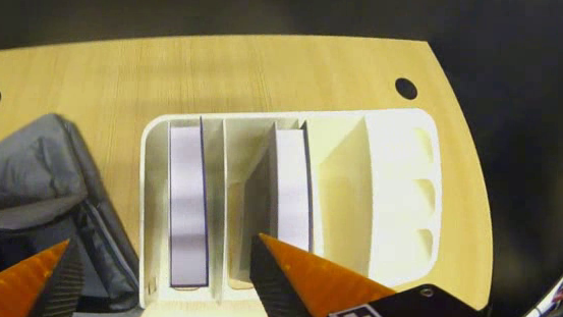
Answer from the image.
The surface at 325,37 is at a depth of 0.67 m.
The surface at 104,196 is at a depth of 0.45 m.
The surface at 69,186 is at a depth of 0.43 m.
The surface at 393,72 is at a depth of 0.68 m.
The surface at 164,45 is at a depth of 0.59 m.
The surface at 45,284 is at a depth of 0.09 m.
